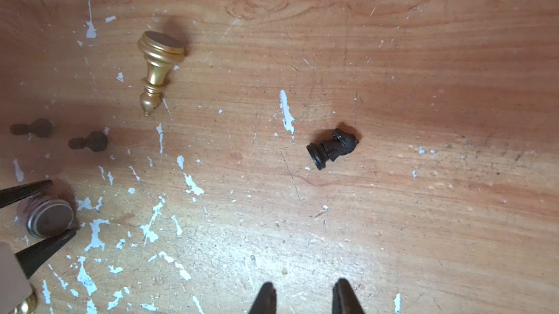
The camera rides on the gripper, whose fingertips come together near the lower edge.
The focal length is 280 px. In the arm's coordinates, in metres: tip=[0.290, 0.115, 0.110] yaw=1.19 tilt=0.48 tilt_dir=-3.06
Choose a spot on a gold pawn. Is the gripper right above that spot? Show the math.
Gold pawn: at (163, 49)
Going straight down, the gripper lands at: (340, 210)
Gap right in the picture ≈ -0.116 m
Gap up in the picture ≈ 0.100 m
Picture right, in the arm's axes = (cos(yaw), sin(yaw)) = (cos(1.19), sin(1.19)) = (0.372, 0.928)
Picture up, in the arm's axes = (-sin(yaw), cos(yaw)) = (-0.928, 0.372)
Move = gap right · picture right + gap up · picture up = -0.116 · (0.372, 0.928) + 0.100 · (-0.928, 0.372) = (-0.136, -0.070) m
Goal = tip + move = (0.290, 0.115) + (-0.136, -0.070) = (0.154, 0.045) m
Distance to move = √((-0.136)² + (-0.070)²) = 0.153 m
Lined up (within 0.02 m)? 0.153 ≥ 0.02, so no
